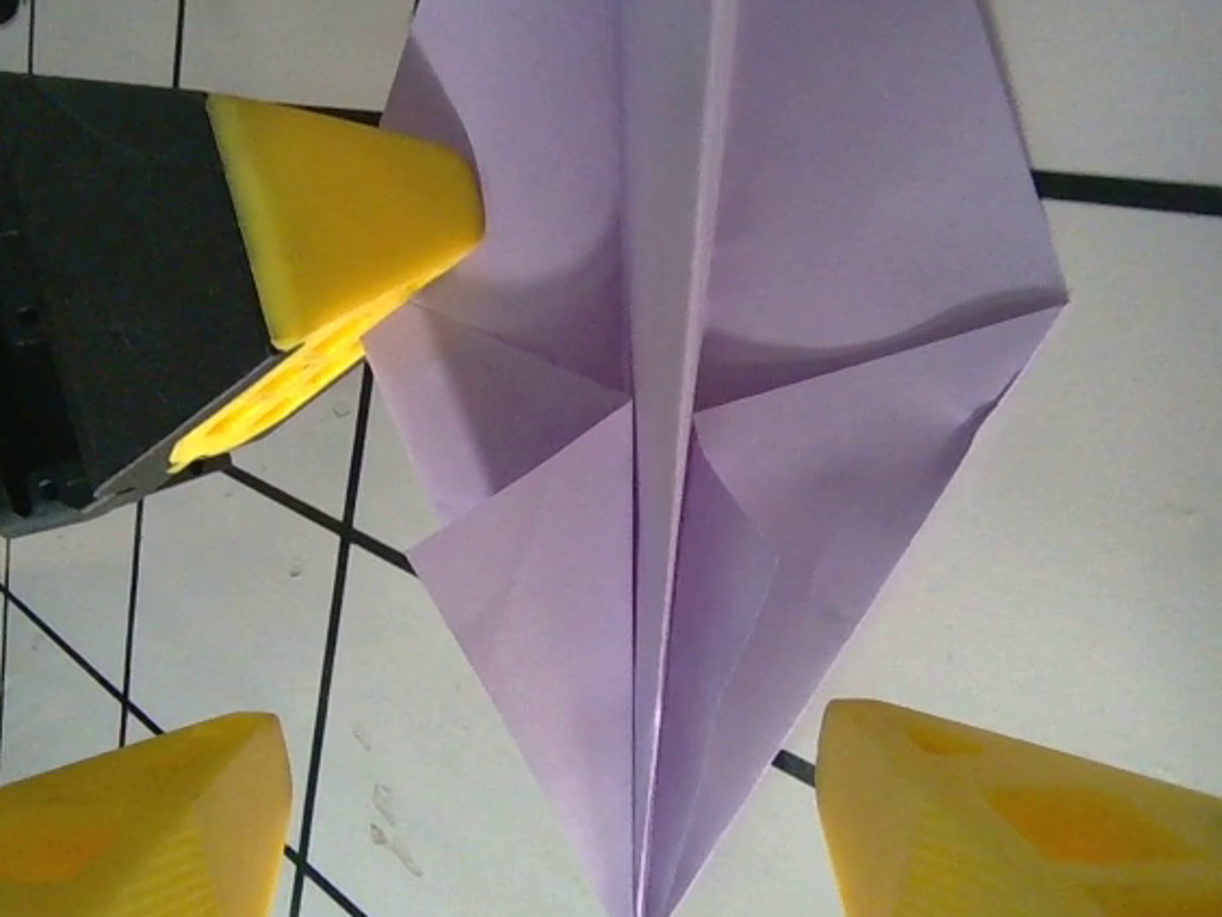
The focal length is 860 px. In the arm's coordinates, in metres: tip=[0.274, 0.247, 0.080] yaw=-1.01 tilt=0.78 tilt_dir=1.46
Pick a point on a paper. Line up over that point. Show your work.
Paper: at (761, 280)
Going straight down, the gripper lands at: (787, 629)
Gap right in the picture ≈ -0.003 m
Gap up in the picture ≈ 0.059 m
Picture right, in the arm's axes = (cos(yaw), sin(yaw)) = (cos(-1.01), sin(-1.01)) = (0.532, -0.847)
Picture up, in the arm's axes = (-sin(yaw), cos(yaw)) = (0.847, 0.532)
Move = gap right * picture right + gap up * picture up = -0.003 * (0.532, -0.847) + 0.059 * (0.847, 0.532) = (0.048, 0.034) m
Goal = tip + move = (0.274, 0.247) + (0.048, 0.034) = (0.322, 0.281) m
Length of the move = sqrt(0.048^2 + 0.034^2) = 0.059 m
Already lined up (within 0.02 m)? 0.059 >= 0.02, so no
